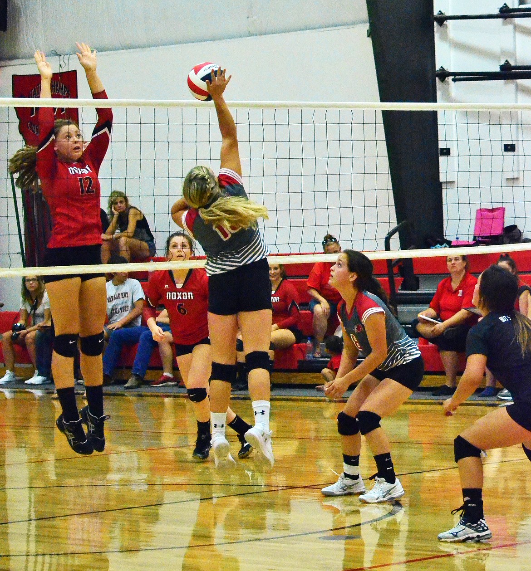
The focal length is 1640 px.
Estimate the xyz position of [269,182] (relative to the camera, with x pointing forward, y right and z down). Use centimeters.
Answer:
(2156, 5, -136)

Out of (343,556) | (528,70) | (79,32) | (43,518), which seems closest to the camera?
(343,556)

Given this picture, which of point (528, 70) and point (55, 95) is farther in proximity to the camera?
point (55, 95)

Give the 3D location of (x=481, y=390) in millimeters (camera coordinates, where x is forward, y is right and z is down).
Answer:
(15117, 1996, 968)

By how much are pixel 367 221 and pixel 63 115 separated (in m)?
4.71

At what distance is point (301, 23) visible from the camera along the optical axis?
2141cm

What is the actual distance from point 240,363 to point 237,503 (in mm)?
8373

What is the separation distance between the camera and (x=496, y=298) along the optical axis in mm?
6816

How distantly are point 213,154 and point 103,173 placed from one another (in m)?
1.93

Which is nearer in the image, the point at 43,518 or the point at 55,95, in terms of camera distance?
the point at 43,518

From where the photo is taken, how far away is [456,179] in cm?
1920

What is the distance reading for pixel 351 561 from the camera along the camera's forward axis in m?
6.14

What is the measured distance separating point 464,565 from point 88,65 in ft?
13.6

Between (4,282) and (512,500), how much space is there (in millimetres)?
17431

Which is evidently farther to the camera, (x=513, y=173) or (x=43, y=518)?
(x=513, y=173)

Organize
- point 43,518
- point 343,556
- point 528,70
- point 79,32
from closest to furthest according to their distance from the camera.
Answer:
point 343,556
point 43,518
point 528,70
point 79,32

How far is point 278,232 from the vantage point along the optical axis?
21.8 meters

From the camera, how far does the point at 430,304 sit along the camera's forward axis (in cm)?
1587

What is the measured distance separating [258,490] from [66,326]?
1385 mm

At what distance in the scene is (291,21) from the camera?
70.5ft

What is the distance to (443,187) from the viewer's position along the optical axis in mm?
19375

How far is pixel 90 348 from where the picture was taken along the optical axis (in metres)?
9.29

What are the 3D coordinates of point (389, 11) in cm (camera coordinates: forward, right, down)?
(1809, 137, -303)
